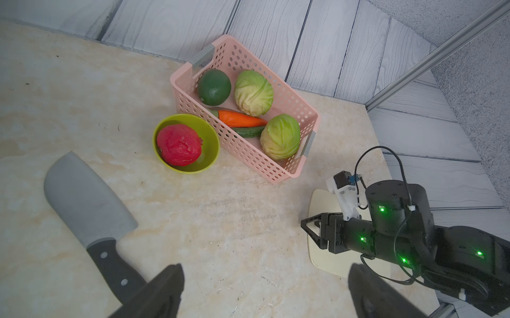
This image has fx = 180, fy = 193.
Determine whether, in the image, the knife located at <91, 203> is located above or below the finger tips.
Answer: above
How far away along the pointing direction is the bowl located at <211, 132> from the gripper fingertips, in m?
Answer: 0.278 metres
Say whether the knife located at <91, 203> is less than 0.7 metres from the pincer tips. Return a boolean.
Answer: true
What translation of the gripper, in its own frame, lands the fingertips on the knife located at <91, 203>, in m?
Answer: left 0.259 metres, then down 0.081 metres, then forward 0.158 metres
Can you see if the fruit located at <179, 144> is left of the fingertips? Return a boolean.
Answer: true
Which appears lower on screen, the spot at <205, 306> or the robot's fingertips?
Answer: the spot at <205, 306>
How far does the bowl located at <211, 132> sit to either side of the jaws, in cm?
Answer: left 9.5 centimetres
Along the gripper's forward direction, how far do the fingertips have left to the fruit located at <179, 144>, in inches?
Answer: 8.5 inches
